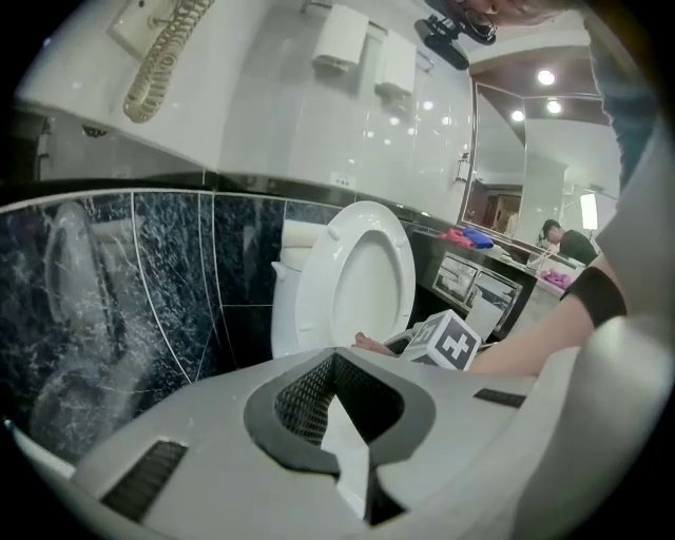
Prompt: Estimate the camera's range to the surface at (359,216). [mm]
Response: The depth is 356 millimeters.

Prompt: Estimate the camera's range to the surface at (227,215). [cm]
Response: Estimated at 42.9 centimeters.

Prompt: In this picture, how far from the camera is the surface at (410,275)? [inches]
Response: It's about 17.3 inches away.

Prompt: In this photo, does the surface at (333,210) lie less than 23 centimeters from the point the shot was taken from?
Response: no

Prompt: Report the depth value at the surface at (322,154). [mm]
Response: Somewhere near 453 millimeters.

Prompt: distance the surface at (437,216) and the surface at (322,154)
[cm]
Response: roughly 64.3 centimeters

